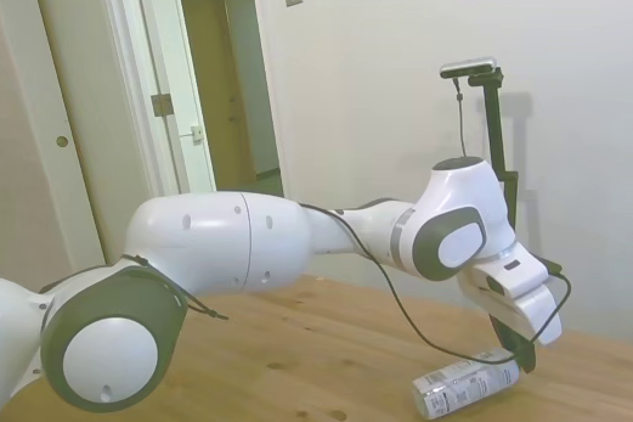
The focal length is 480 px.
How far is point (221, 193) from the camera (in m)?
0.493
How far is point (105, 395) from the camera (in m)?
0.375
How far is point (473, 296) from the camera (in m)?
0.757
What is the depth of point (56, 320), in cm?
38.2
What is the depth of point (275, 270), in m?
0.485
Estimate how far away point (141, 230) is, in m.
0.446
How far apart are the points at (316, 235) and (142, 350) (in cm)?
29.1
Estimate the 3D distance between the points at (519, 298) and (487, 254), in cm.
6.7
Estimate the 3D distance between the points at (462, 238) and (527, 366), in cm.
27.3
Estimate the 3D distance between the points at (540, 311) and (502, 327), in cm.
13.3
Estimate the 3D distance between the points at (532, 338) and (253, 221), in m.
0.409
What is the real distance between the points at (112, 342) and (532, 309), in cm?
49.0
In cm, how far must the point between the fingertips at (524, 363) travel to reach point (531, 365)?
2.1
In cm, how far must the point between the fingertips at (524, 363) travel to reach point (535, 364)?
2.1
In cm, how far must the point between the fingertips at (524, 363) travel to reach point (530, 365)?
2.2
